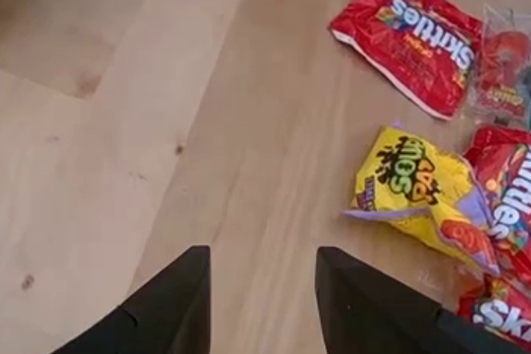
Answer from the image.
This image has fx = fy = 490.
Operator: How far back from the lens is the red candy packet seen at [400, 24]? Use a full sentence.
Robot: From the lens, the red candy packet seen at [400, 24] is about 27.2 cm away.
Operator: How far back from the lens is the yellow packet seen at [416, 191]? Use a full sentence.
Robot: From the lens, the yellow packet seen at [416, 191] is about 21.6 cm away.
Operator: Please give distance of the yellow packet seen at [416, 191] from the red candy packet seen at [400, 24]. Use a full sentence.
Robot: A straight line from the yellow packet seen at [416, 191] to the red candy packet seen at [400, 24] would be 10.8 cm long.
